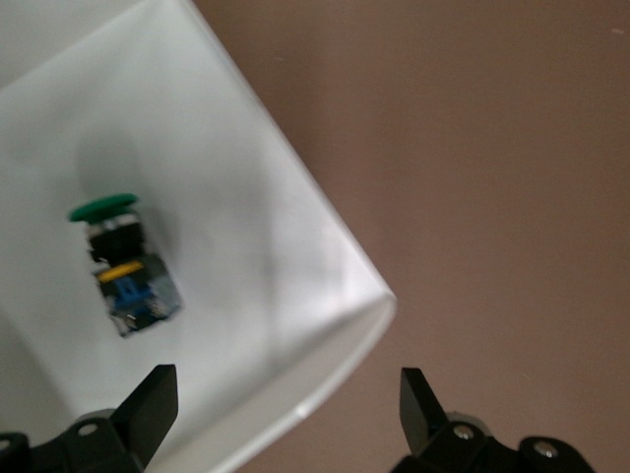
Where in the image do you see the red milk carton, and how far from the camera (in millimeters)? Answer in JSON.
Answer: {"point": null, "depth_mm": null}
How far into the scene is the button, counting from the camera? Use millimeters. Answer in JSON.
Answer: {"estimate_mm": 219}
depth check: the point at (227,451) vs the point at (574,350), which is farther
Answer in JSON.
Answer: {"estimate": "point at (574,350)"}
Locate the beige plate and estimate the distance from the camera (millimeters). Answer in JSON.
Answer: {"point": null, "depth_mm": null}
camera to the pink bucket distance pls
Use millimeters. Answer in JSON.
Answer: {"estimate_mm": null}
